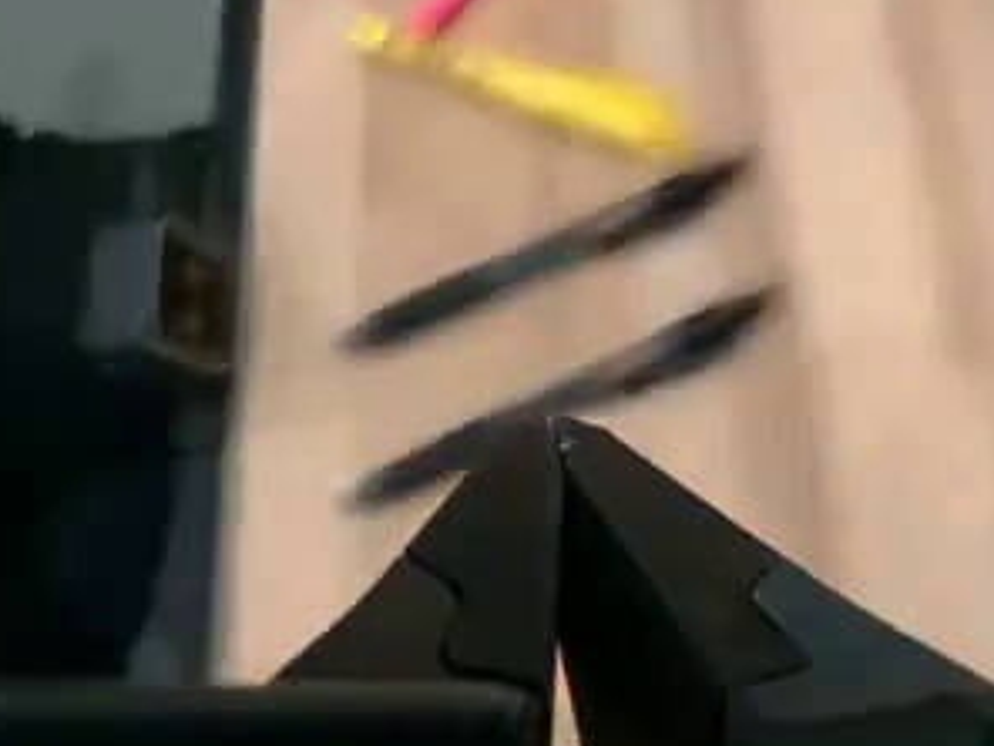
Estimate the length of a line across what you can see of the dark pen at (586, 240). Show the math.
Actual size ≈ 12.8 cm
Edges: (348, 346), (744, 171)
Apparent size = √((744 - 348)² + (346 - 171)²) = 433 px
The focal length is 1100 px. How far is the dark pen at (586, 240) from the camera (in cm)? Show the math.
Depth = focal length × actual size / apparent size = 1100 × 12.8 / 433 = 32.5 cm
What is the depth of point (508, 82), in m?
0.341
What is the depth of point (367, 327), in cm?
33.6
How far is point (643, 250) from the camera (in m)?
0.311
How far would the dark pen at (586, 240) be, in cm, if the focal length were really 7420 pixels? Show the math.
Depth = focal length × actual size / apparent size = 7420 × 12.8 / 433 = 219.3 cm
